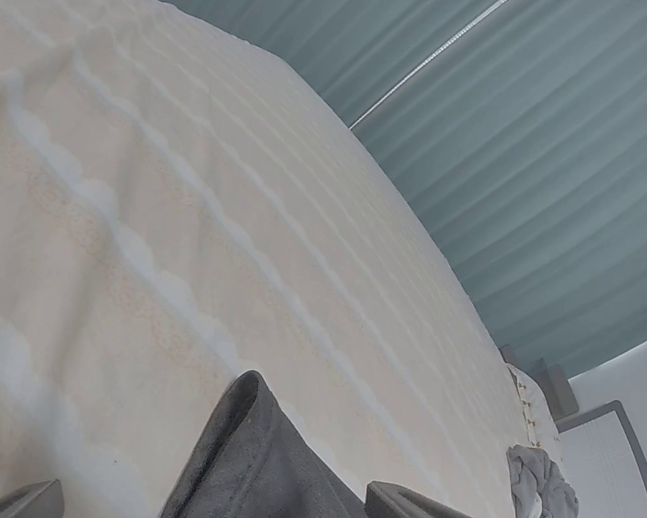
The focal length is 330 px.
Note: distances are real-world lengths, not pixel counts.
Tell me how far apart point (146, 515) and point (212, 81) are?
0.402 m

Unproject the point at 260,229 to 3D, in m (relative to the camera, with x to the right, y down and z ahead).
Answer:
(-0.042, -0.021, 0.227)

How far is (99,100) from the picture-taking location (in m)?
0.167

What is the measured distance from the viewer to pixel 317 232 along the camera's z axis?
1.018 feet

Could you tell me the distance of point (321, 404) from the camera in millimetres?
175

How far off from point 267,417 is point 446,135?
1.555 meters

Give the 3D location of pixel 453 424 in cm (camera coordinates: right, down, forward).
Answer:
(16.1, 18.0, 36.1)

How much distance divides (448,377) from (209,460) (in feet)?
1.328

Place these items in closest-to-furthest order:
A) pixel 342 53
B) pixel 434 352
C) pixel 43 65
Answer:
pixel 43 65, pixel 434 352, pixel 342 53

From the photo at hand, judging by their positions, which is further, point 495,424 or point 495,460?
point 495,424

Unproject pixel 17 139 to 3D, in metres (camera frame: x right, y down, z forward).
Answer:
(-0.127, -0.062, 0.104)

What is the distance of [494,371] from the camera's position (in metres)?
0.903

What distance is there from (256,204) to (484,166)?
1.474m

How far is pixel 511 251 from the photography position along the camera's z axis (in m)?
1.548

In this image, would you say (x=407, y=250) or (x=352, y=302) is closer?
(x=352, y=302)

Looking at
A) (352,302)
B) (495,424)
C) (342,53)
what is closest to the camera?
(352,302)

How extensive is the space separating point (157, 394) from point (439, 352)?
1.387 ft

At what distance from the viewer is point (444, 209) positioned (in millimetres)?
1553

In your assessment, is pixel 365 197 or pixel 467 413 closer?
pixel 467 413

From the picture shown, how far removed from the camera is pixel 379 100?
1.441m

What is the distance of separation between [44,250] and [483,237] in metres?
1.689

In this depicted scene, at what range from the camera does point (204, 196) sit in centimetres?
19.4

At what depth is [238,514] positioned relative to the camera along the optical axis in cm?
8.6
